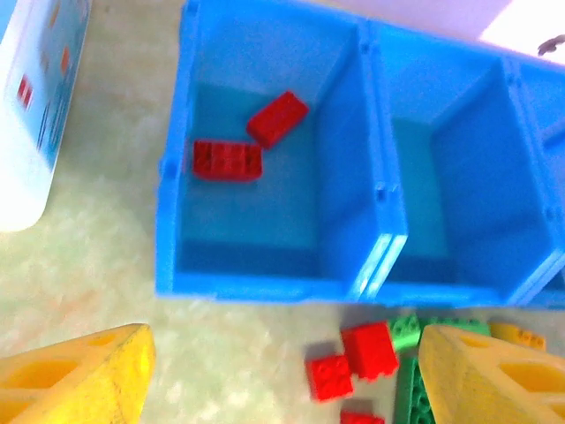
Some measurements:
The true width of the red lego located at (274, 123) is 3.3 centimeters.
In this image, the depth of the green brick located at (404, 327) is roughly 30.2 centimeters.
